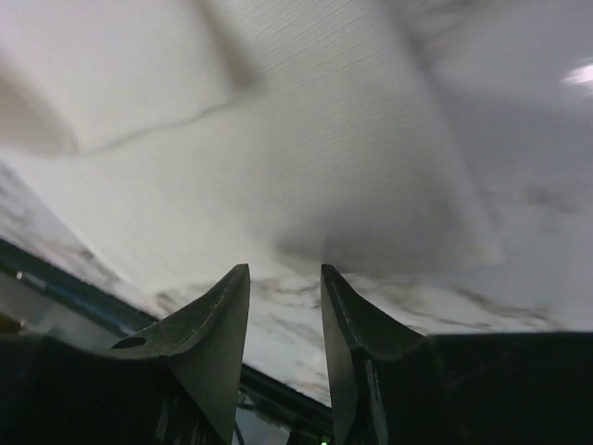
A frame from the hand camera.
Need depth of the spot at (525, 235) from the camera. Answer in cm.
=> 10
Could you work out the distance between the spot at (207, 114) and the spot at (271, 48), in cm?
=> 4
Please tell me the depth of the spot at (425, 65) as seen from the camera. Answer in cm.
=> 8
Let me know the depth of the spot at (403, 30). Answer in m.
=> 0.08
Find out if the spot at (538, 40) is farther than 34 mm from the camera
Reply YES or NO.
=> YES.
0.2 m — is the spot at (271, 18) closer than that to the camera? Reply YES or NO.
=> YES.
